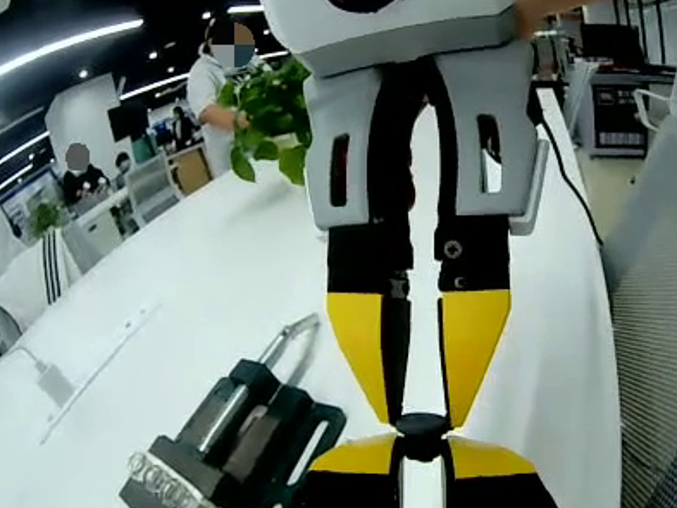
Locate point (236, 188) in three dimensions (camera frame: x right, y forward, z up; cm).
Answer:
(-30.3, 103.7, 19.2)

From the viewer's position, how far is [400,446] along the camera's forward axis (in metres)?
0.097

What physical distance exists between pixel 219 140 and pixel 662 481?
67.00 inches

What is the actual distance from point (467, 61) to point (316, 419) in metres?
0.236

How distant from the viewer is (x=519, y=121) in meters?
0.096

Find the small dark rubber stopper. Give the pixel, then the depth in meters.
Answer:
[419, 429], 0.108 meters

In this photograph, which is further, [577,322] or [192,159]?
[192,159]

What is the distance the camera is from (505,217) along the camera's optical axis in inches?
3.83

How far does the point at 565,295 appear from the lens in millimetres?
269

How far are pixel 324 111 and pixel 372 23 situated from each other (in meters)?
0.042

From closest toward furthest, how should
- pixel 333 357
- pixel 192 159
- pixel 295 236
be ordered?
pixel 333 357 → pixel 295 236 → pixel 192 159

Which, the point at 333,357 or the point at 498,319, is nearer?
the point at 498,319

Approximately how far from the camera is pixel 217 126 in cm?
140.9

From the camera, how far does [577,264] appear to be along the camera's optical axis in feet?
0.977

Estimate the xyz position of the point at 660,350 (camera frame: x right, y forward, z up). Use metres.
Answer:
(0.226, 0.177, -0.066)

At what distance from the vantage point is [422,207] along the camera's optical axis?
0.508m

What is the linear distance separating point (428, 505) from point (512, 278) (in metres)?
0.224

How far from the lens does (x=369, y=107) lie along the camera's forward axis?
12.1 cm
